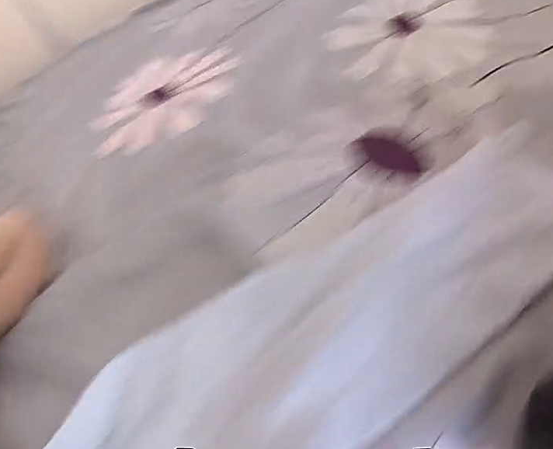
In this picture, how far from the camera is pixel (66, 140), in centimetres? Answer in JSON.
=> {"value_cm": 55.4}
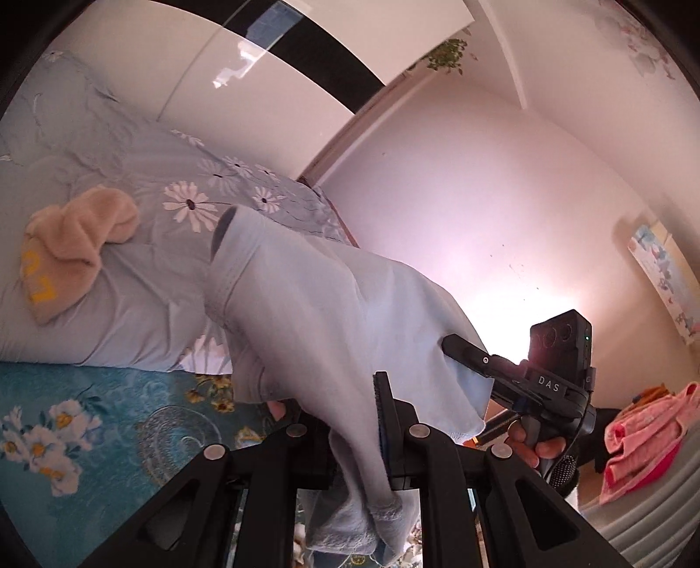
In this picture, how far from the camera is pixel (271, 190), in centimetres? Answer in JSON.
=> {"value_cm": 114.0}
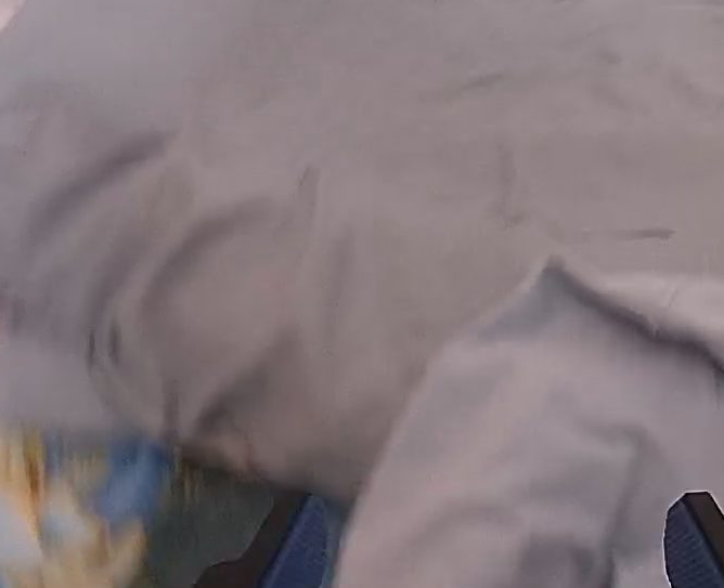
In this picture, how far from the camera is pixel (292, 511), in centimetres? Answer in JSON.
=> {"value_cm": 10.1}
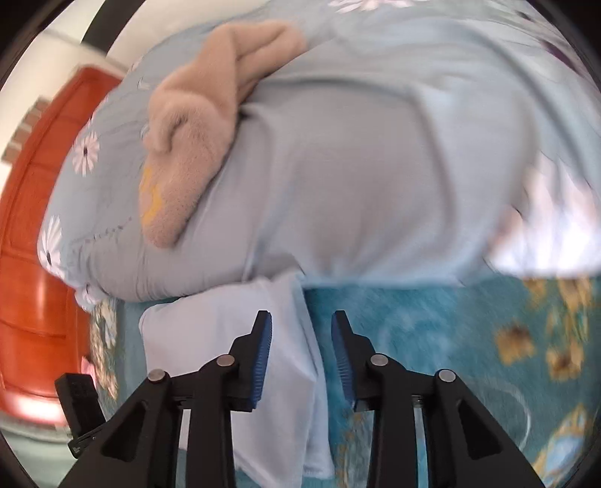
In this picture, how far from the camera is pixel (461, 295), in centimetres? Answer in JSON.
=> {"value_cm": 12.0}
